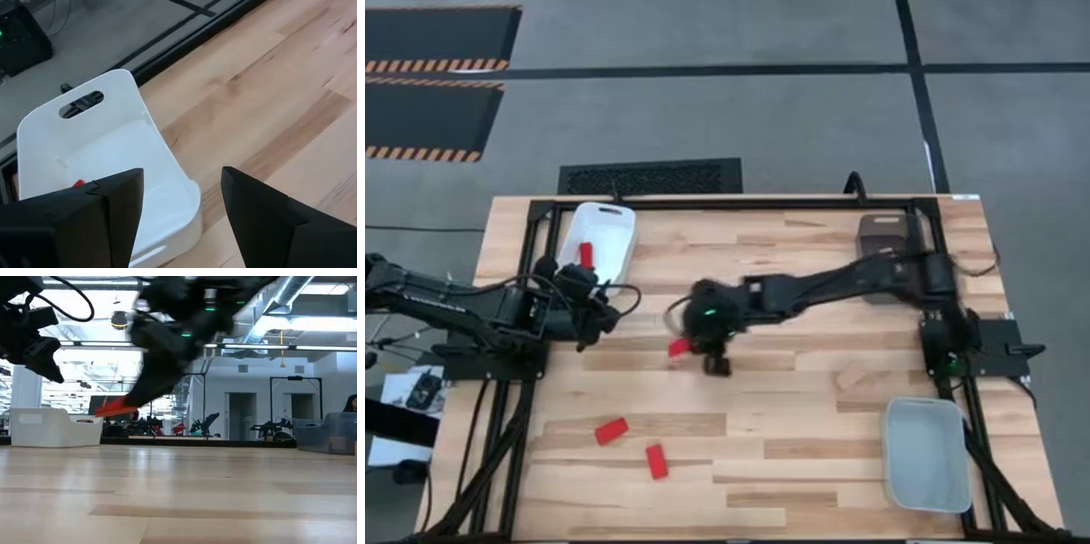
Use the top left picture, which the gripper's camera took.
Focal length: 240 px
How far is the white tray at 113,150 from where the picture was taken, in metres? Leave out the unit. 0.311
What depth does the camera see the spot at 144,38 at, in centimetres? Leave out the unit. 203.1
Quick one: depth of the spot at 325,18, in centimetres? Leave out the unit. 37.6
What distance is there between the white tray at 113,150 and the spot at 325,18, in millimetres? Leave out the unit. 366
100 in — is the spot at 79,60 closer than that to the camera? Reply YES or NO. YES
